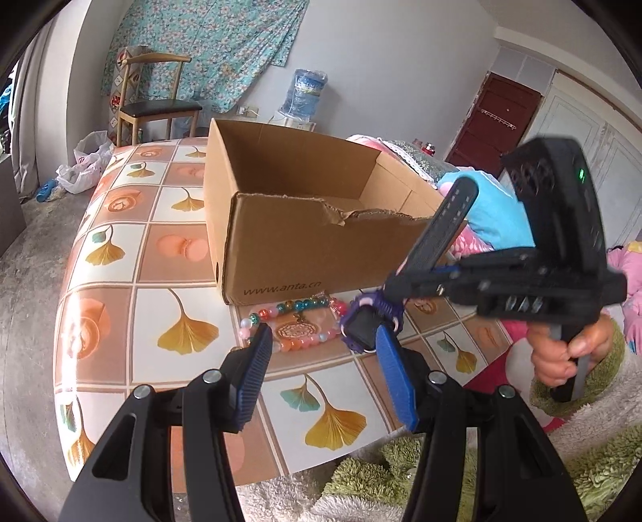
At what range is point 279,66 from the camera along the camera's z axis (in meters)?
1.321

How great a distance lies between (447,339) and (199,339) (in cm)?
27.9

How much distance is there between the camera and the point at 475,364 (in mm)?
258

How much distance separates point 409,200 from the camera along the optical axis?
361 millimetres

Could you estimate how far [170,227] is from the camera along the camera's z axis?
24.3 centimetres

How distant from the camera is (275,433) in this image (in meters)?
0.142

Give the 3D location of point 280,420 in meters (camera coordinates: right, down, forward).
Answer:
(-0.029, 0.107, 0.151)

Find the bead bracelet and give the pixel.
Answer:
(297,321)

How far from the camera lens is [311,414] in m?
0.161

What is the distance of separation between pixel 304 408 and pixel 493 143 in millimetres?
3103

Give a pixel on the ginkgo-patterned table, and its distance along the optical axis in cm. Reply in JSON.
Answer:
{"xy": [120, 281], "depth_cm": 17.2}

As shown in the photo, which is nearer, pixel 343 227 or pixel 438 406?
pixel 438 406

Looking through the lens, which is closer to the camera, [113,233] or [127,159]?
[113,233]

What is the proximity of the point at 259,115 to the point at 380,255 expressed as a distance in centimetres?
185.2

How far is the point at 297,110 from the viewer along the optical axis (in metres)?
1.495

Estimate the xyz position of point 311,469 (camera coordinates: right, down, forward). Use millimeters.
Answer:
(-7, 141, 133)

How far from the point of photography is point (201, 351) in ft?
0.543

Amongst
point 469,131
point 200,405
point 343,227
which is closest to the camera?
point 200,405

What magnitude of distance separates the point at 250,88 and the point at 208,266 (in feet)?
5.892

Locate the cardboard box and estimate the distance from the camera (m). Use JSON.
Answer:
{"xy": [304, 224], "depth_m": 0.168}
